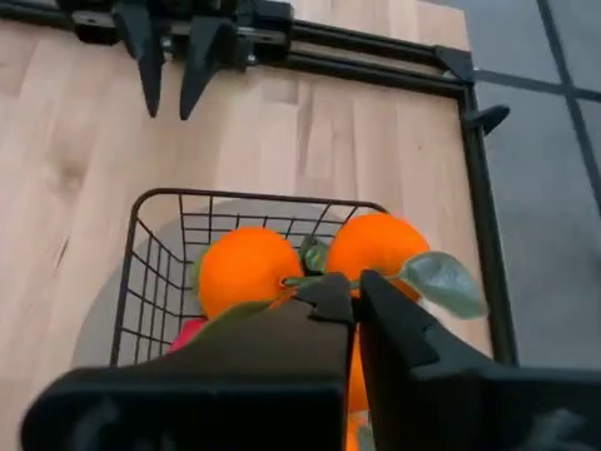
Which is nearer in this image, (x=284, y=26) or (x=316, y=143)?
(x=284, y=26)

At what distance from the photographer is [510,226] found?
153.0 centimetres

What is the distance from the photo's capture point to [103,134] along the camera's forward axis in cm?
46.8

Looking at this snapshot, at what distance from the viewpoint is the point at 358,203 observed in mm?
376

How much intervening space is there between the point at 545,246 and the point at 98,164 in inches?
62.62

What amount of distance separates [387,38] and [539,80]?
5.431 ft

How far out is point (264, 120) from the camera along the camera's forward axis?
0.521 meters

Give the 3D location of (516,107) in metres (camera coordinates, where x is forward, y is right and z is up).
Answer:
(1.766, 0.949, 0.520)

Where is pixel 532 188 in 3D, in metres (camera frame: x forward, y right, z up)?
(1.618, 0.934, 0.149)

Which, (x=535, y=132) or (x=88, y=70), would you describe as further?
(x=535, y=132)

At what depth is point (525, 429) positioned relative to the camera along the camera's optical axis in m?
0.038

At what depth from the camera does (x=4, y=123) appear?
449 millimetres

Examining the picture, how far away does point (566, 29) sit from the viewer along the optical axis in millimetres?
2060

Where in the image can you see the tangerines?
(256, 268)

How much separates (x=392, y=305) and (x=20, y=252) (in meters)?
0.440

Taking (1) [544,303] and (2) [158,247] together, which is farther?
(1) [544,303]

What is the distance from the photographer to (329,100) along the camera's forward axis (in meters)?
0.554

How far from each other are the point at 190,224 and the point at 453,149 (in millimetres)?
372
